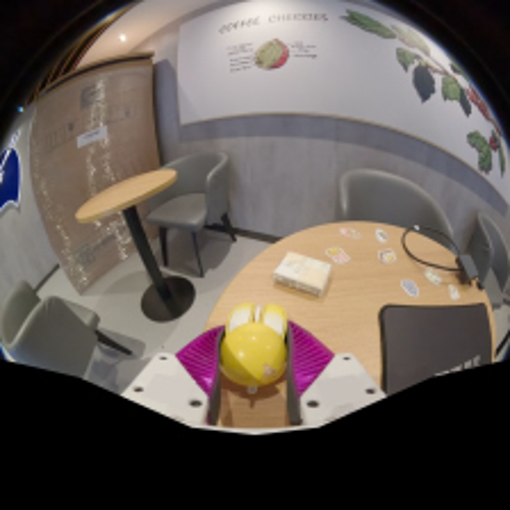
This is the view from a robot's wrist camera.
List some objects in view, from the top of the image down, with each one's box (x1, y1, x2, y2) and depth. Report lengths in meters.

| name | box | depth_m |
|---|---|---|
| gray leather chair | [146, 153, 237, 275] | 1.522 |
| gray leather chair | [337, 168, 453, 248] | 0.862 |
| small colorful sticker | [376, 230, 389, 244] | 0.338 |
| small colorful sticker | [326, 246, 351, 264] | 0.301 |
| small colorful sticker | [378, 248, 396, 264] | 0.289 |
| small colorful sticker | [401, 280, 419, 298] | 0.231 |

